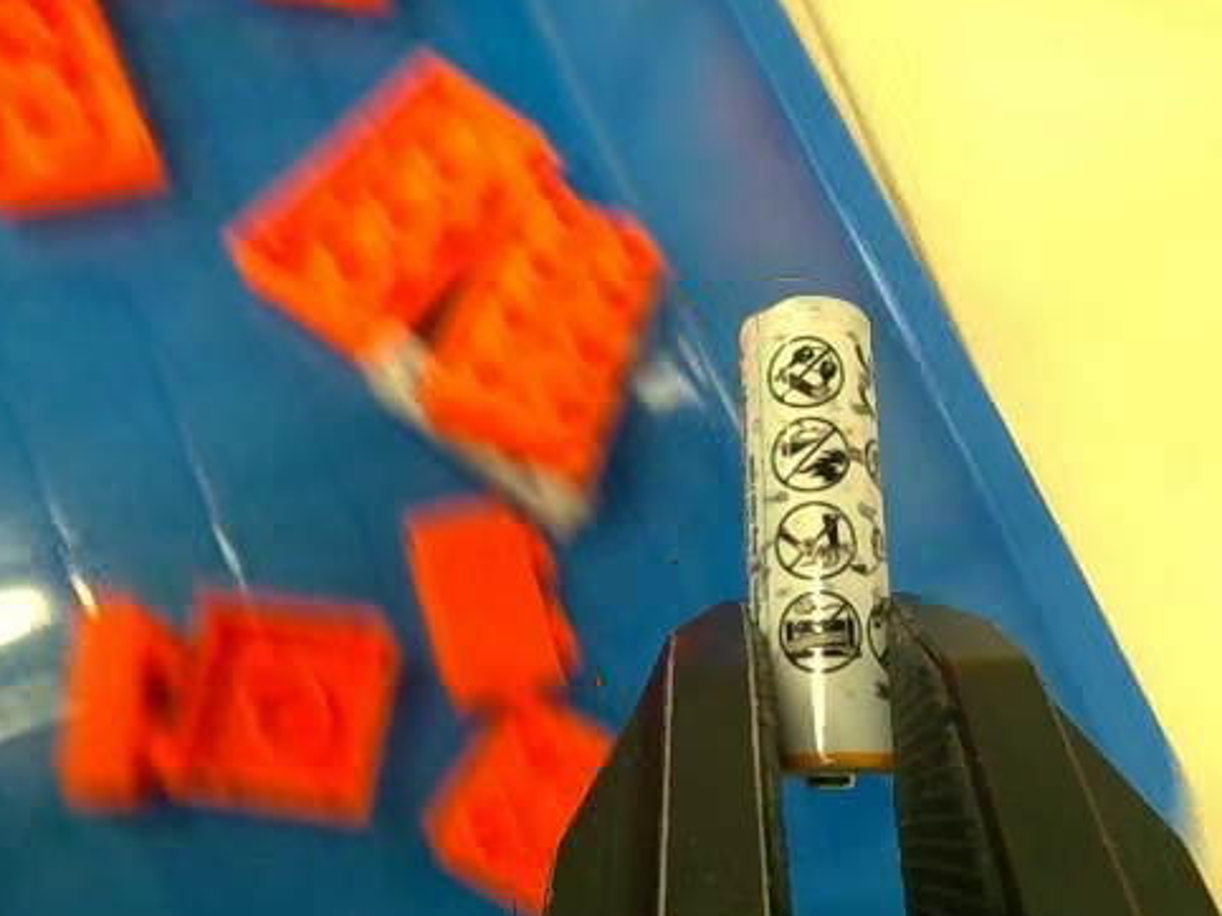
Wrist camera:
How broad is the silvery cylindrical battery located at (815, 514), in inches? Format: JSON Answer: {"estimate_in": 0.5}
